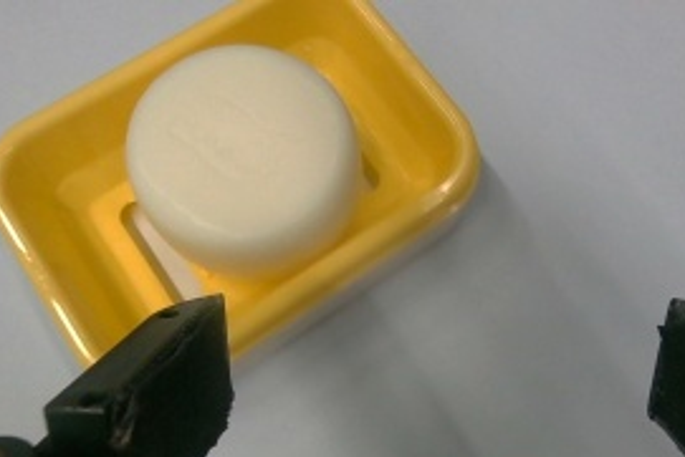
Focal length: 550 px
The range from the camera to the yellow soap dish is 16.0 centimeters.
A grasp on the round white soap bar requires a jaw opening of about 6.2 centimeters.
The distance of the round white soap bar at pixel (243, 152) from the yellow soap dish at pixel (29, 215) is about 6.9 centimeters.
